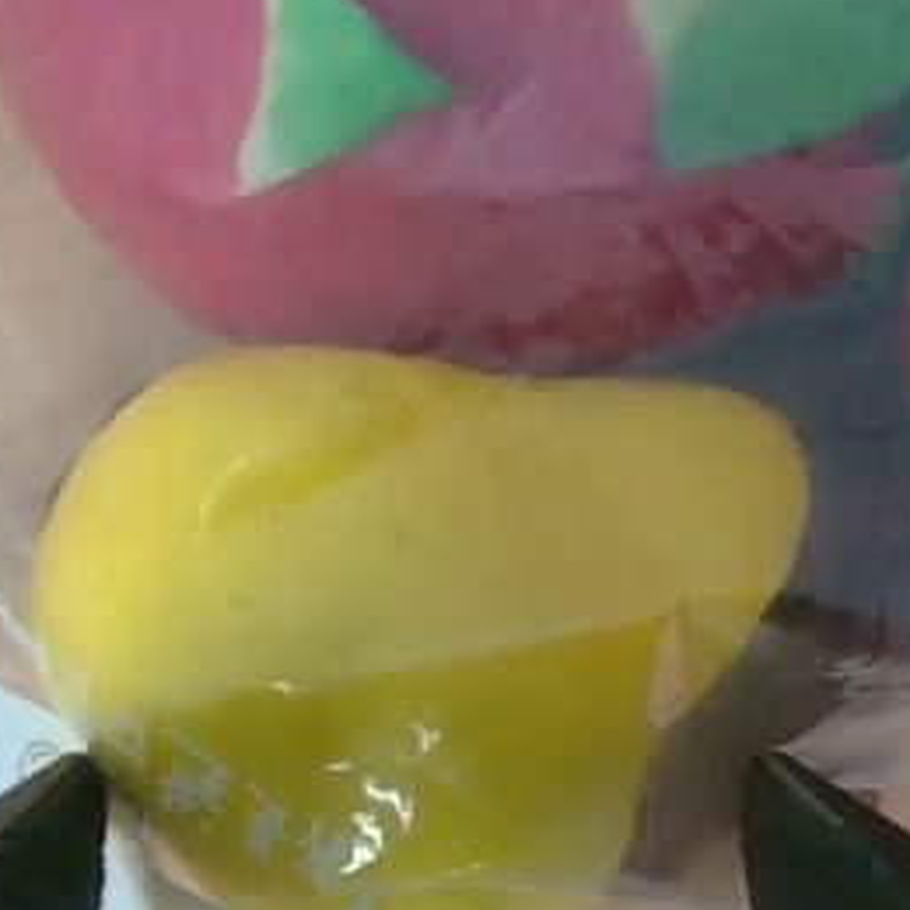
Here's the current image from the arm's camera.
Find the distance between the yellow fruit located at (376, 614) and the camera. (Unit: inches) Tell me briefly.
The depth of the yellow fruit located at (376, 614) is 5.3in.

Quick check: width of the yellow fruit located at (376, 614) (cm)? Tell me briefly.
The width across the yellow fruit located at (376, 614) works out to 6.8cm.

